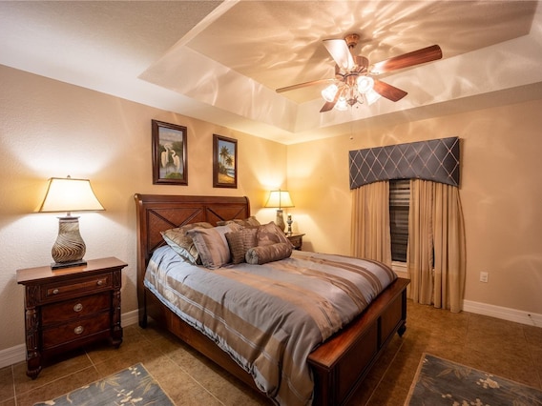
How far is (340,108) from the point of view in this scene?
2534 mm

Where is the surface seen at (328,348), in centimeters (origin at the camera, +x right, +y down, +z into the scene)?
(31, 79, 140)

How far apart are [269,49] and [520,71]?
7.98ft

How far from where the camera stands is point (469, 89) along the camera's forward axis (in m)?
2.71

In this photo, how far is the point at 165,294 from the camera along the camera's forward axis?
242 cm

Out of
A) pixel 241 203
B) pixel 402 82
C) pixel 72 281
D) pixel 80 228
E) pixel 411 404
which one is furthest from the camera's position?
pixel 241 203

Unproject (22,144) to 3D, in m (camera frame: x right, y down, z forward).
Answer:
(-2.17, -0.51, 2.27)

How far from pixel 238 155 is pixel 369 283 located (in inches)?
110

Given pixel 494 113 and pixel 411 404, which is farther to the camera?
pixel 494 113

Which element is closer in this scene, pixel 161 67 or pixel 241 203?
pixel 161 67

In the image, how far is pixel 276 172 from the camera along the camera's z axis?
4.77 metres

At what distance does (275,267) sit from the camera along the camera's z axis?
2.37m

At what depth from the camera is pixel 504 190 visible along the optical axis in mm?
2946

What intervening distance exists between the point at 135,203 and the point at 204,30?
1.92 meters

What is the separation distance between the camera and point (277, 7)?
2.01m

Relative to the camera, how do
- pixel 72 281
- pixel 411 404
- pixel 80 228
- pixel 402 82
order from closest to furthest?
pixel 411 404, pixel 72 281, pixel 80 228, pixel 402 82

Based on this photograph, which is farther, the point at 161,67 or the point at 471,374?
the point at 161,67

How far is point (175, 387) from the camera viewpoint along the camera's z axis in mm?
1883

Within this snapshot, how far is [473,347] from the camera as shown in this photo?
237cm

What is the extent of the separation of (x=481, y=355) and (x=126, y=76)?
13.4 feet

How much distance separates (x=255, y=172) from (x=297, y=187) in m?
0.93

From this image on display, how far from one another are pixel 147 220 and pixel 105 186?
0.55 m

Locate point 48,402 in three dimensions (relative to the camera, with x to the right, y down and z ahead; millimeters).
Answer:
(-1503, 1349, 1748)
